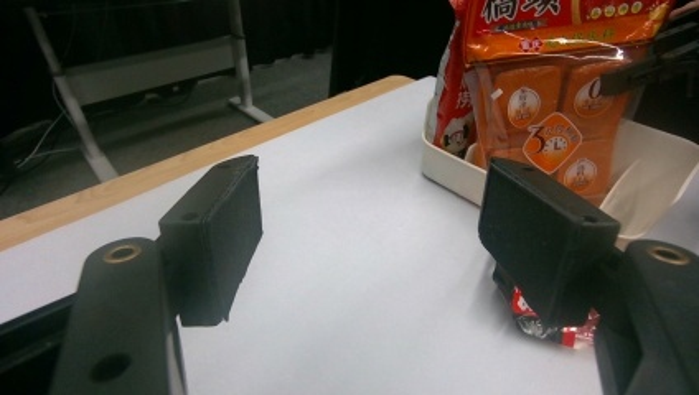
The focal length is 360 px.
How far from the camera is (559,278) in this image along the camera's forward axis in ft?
0.255

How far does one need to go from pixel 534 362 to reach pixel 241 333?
21.5cm

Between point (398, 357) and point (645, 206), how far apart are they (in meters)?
0.305

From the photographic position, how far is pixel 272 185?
0.404 meters

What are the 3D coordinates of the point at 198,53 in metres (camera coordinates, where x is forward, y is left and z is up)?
(1.654, 0.700, 0.672)

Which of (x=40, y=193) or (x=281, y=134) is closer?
(x=281, y=134)

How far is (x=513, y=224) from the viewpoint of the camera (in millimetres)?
94

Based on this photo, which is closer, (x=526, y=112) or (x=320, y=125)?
(x=526, y=112)

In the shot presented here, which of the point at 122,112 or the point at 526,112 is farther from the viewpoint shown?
the point at 122,112

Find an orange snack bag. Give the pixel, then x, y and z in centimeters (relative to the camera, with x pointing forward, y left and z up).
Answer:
[544, 91], at (32.8, -18.0, 9.9)

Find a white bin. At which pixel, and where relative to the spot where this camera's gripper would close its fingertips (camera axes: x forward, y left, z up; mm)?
[652, 165], offset (254, -304, 29)

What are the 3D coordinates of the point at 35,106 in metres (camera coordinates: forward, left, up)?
(1.641, 1.451, 0.425)

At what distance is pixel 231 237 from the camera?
0.084 m

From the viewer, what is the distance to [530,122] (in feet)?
1.117

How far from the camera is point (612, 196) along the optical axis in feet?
1.214

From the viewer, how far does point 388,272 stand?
316 millimetres

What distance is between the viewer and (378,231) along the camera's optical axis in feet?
1.166

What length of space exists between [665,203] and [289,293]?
0.325 meters

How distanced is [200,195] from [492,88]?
31.2cm
